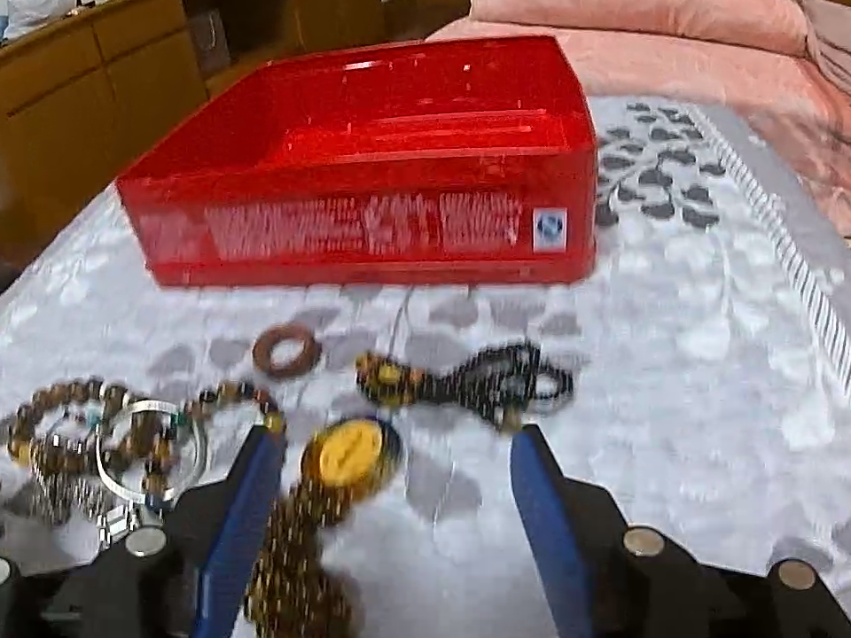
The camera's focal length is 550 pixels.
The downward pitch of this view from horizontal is 41 degrees.
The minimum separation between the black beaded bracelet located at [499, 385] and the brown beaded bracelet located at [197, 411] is 3.2cm.
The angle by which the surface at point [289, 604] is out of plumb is 81 degrees.
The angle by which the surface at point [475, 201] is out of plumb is 0 degrees.
